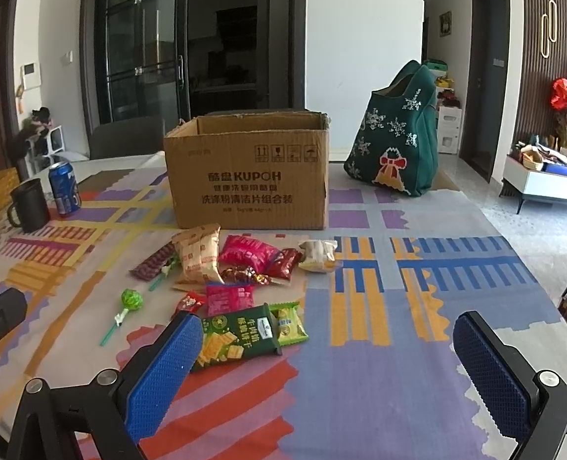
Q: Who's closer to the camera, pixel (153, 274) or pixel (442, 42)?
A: Pixel (153, 274).
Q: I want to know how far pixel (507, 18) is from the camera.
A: Approx. 1.644 m.
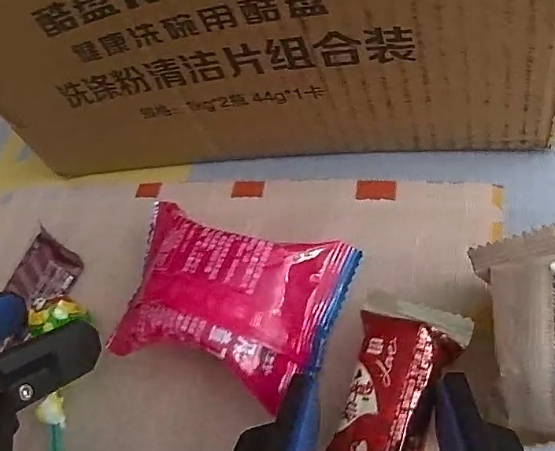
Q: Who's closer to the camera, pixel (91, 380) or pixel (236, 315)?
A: Pixel (236, 315).
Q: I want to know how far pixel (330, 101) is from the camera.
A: Approx. 0.152 m.
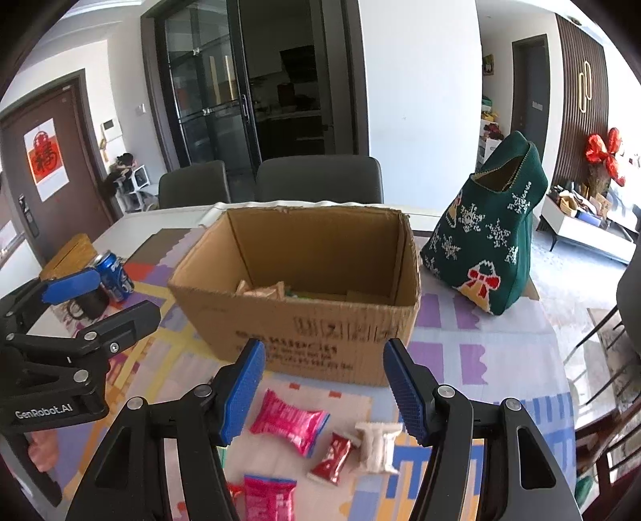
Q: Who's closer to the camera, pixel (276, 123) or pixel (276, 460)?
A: Pixel (276, 460).
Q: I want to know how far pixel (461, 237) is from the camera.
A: Approx. 0.288 m.
